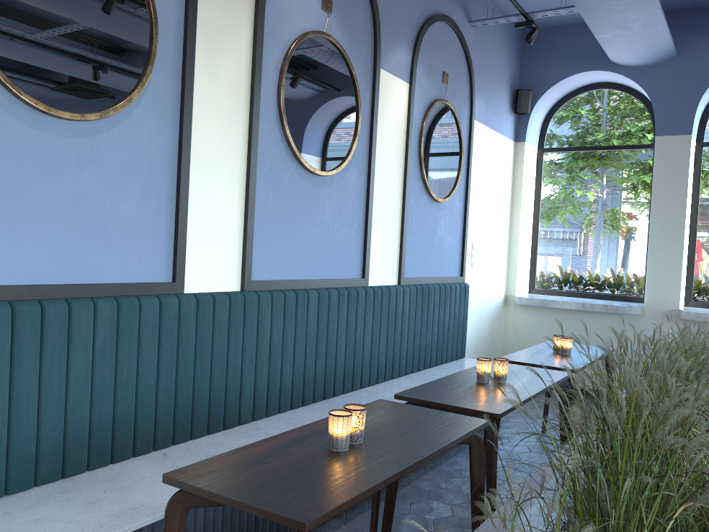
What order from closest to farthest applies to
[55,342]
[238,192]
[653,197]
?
[55,342]
[238,192]
[653,197]

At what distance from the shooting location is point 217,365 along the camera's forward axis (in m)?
3.15

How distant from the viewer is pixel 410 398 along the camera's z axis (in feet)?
9.40

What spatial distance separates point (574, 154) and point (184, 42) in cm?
539

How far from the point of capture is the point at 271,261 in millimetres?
3591

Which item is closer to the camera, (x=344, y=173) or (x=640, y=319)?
(x=344, y=173)

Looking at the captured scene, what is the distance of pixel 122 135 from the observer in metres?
2.69

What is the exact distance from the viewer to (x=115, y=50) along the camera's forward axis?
263 centimetres

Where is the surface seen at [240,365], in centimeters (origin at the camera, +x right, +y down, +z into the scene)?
(-59, 51, 330)

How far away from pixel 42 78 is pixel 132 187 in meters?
0.56

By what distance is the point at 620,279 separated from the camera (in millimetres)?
6958

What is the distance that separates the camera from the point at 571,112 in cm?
724

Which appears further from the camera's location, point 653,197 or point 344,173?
point 653,197

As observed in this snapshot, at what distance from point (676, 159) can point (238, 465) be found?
581 cm

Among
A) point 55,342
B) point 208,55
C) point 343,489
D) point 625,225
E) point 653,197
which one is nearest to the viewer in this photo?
point 343,489

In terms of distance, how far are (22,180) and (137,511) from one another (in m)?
1.26

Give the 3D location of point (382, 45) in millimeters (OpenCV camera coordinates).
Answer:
(200, -1545, 4491)

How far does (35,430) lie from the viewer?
2.36 meters

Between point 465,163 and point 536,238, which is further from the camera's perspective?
point 536,238

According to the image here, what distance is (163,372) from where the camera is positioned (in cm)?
286

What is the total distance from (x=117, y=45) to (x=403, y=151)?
259 centimetres

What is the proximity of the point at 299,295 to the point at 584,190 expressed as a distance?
4.62 m

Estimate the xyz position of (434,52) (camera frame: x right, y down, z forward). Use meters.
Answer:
(0.65, -1.73, 5.19)
